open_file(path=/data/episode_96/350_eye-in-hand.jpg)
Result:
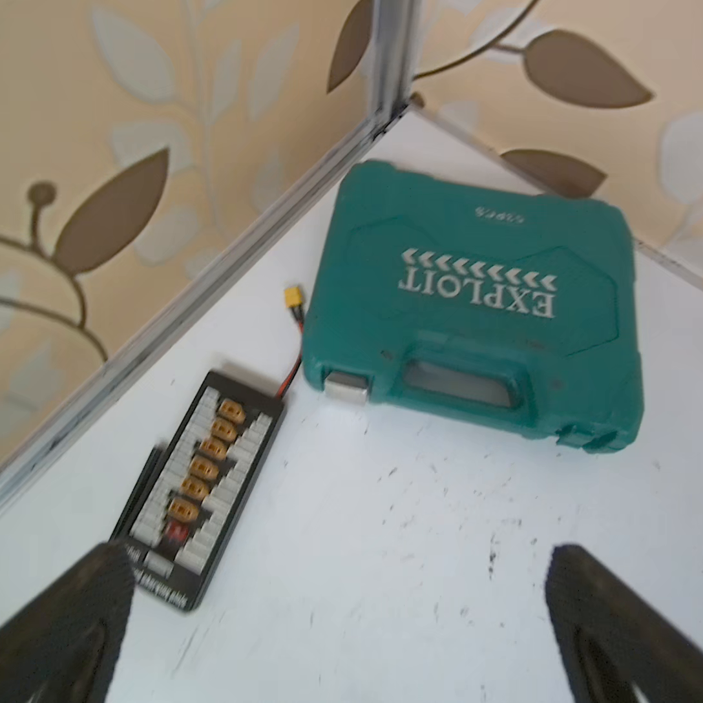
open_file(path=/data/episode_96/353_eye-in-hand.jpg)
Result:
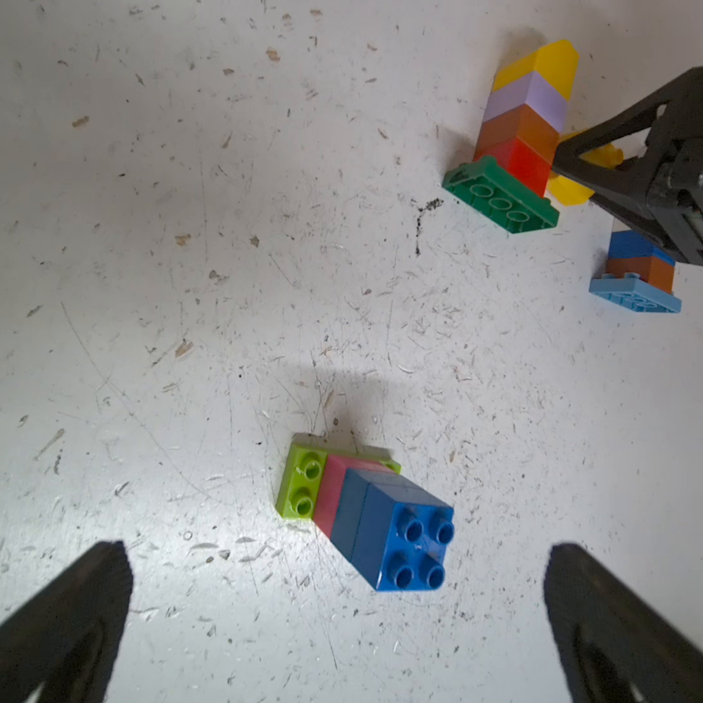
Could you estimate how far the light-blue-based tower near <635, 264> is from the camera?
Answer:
Approximately 12.1 inches.
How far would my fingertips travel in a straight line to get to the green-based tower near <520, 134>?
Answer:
Approximately 8.8 inches.
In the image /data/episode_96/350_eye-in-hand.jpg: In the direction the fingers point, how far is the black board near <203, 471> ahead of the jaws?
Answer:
That'd be 6.6 inches.
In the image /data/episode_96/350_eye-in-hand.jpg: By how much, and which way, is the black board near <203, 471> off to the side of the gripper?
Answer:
I'd say 3.8 inches to the left.
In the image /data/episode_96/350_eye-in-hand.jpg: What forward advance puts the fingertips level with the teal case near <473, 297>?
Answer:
I'd say 9.2 inches.
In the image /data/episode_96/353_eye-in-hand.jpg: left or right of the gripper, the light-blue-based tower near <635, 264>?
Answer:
The answer is right.
